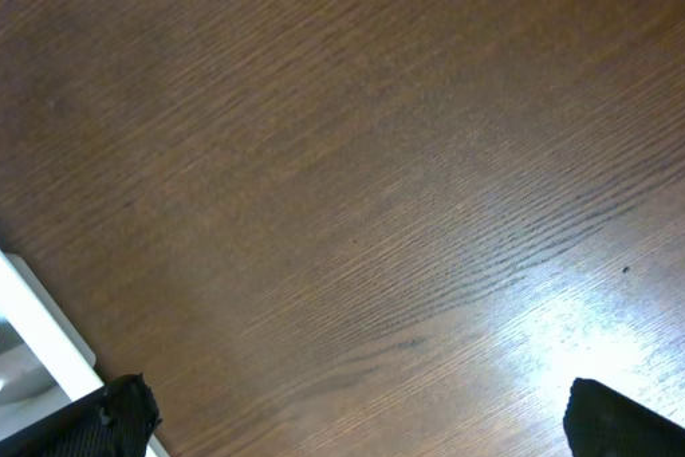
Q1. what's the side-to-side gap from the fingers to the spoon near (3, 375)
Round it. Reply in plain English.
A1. For the spoon near (3, 375): 0.20m left.

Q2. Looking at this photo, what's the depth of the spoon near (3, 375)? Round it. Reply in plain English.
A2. Around 0.25m.

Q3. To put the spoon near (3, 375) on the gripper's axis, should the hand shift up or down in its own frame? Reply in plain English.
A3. The gripper should go down.

